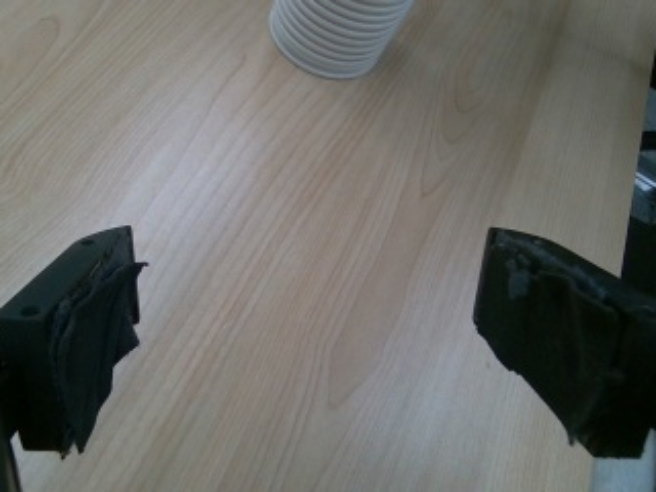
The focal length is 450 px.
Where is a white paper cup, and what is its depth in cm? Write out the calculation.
Location: (333, 35)
Edge pixels: (273, 39), (390, 39)
Span in the image = 390 − 273 = 117 px
Real span ≈ 6.7 cm
Depth = focal length × real span ÷ span in the image = 450 × 6.7 ÷ 117 = 25.8 cm
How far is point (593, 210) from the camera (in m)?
0.27
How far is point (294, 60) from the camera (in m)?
0.26
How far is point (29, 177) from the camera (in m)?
0.20
